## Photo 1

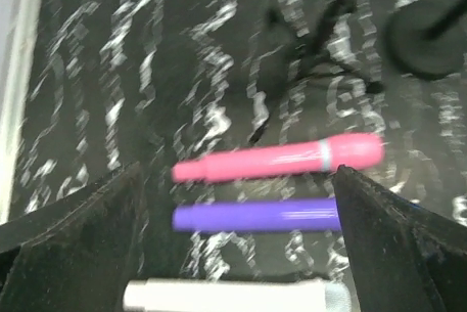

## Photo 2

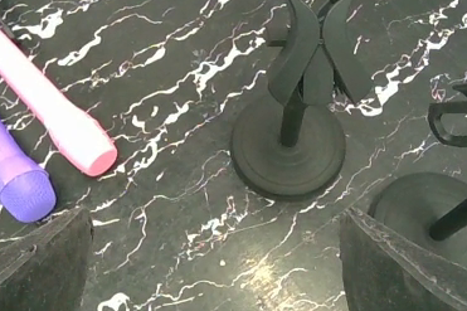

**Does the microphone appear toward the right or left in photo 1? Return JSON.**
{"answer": "right"}

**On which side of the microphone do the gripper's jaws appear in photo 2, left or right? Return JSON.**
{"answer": "right"}

